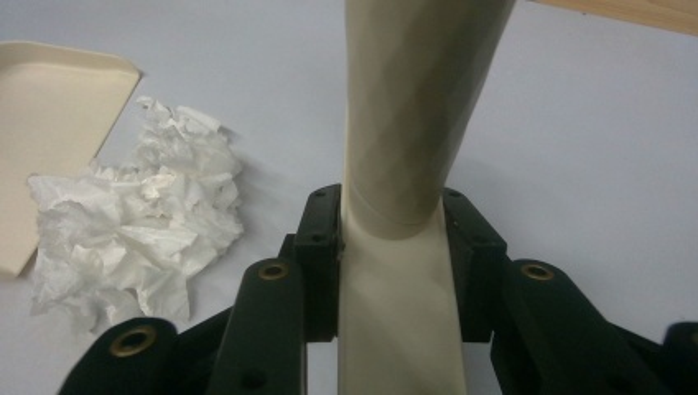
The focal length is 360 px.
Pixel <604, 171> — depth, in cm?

19.3 cm

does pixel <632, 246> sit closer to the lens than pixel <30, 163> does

yes

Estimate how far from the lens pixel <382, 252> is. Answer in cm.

8.5 cm

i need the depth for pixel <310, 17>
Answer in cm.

30.2 cm

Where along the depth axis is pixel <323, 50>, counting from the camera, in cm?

27.5 cm

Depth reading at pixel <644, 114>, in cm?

21.1 cm

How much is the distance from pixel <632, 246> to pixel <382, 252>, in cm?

15.3 cm

